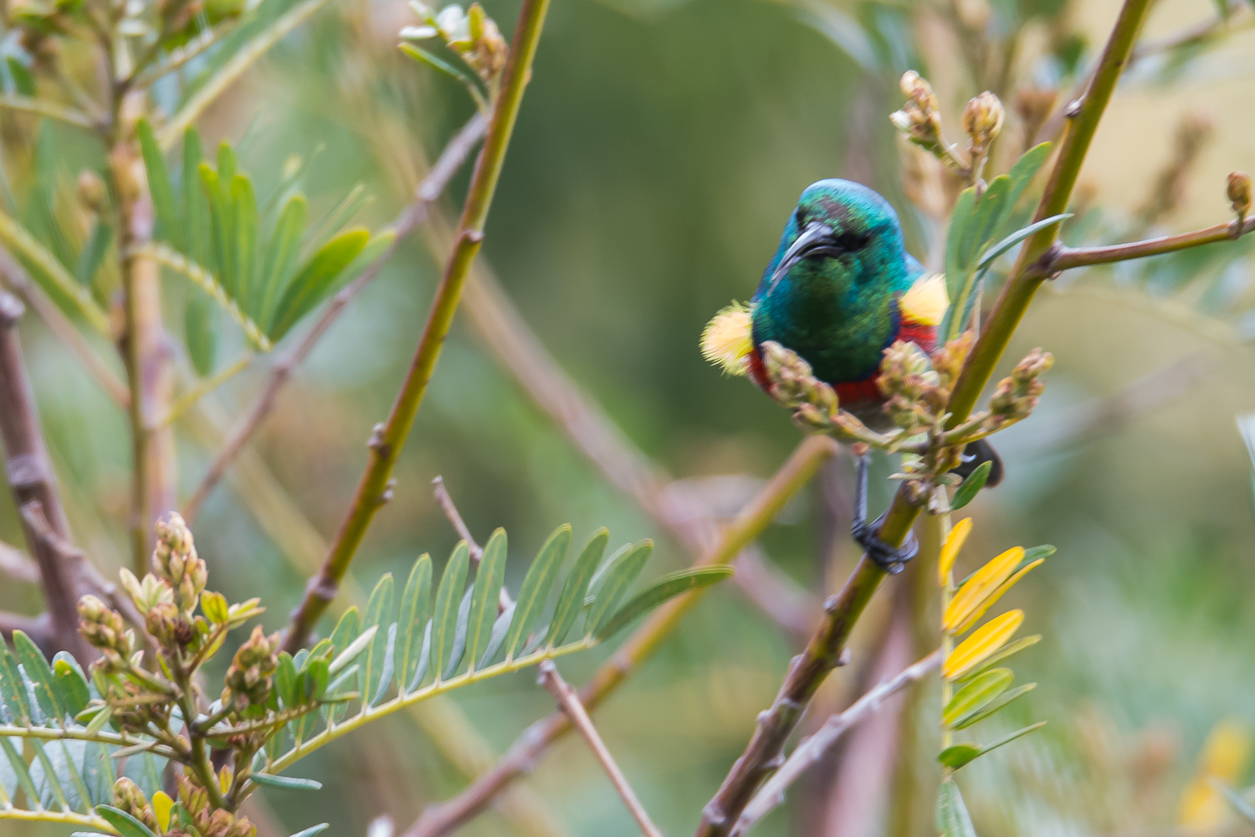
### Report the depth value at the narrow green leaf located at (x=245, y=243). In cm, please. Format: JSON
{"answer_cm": 31.2}

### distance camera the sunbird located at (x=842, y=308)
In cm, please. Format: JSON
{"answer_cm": 35.5}

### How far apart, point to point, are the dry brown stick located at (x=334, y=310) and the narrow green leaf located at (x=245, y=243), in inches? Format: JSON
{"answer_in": 0.9}

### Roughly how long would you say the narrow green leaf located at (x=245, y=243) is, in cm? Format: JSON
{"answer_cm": 2.9}

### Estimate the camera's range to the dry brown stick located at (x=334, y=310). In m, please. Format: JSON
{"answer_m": 0.322}

